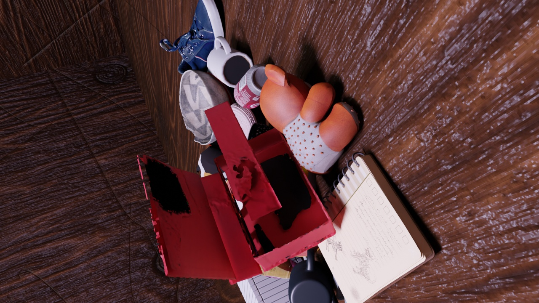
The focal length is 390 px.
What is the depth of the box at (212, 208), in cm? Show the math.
Endpoints: (155, 238), (318, 197)
True size ≈ 26.6 cm
Size in the image = sqrt((318 - 155)^2 + (238 - 197)^2) = 168 px
Distance from the camera = focal length * true size / size in the image = 390 * 26.6 / 168 = 61.8 cm
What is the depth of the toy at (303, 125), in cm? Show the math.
Endpoints: (264, 66), (343, 150)
True size ≈ 17.9 cm
Size in the image = sqrt((343 - 264)^2 + (150 - 66)^2) = 115 px
Distance from the camera = focal length * true size / size in the image = 390 * 17.9 / 115 = 60.7 cm
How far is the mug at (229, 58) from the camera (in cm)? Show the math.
Endpoints: (215, 37), (252, 65)
True size ≈ 10.0 cm
Size in the image = sqrt((252 - 215)^2 + (65 - 37)^2) = 46 px
Distance from the camera = focal length * true size / size in the image = 390 * 10.0 / 46 = 84.8 cm
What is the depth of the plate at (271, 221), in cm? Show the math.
Endpoints: (254, 243), (321, 204)
True size ≈ 16.0 cm
Size in the image = sqrt((321 - 254)^2 + (243 - 204)^2) = 78 px
Distance from the camera = focal length * true size / size in the image = 390 * 16.0 / 78 = 80.0 cm
